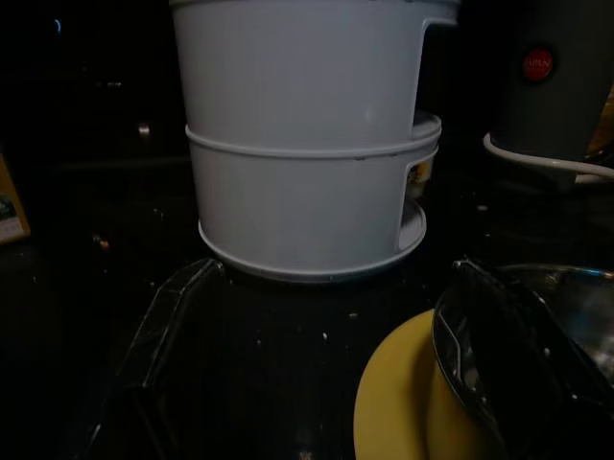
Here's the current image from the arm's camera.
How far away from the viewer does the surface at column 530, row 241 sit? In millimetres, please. 376 mm
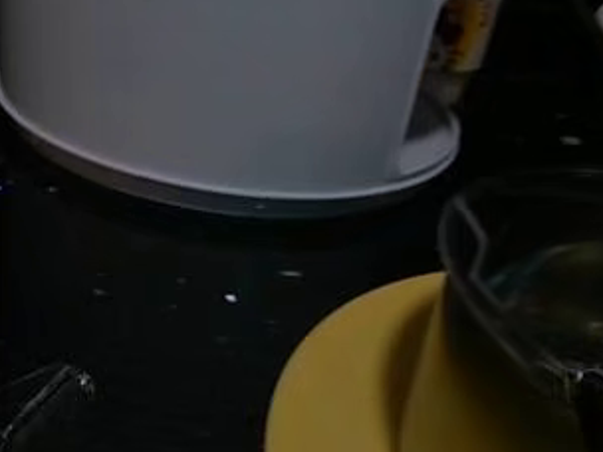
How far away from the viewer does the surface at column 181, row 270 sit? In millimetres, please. 288 mm
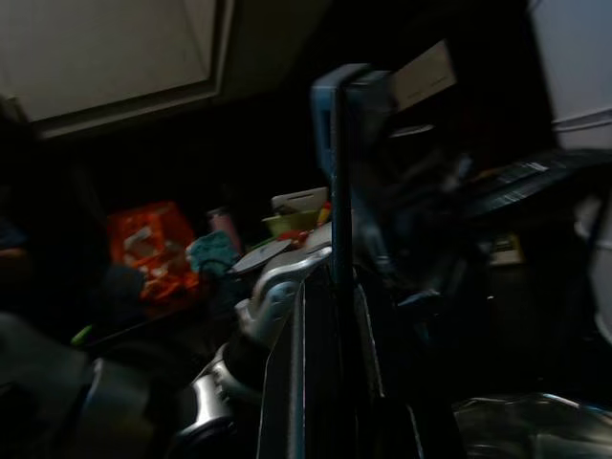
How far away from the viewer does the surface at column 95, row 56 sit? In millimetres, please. 898 mm
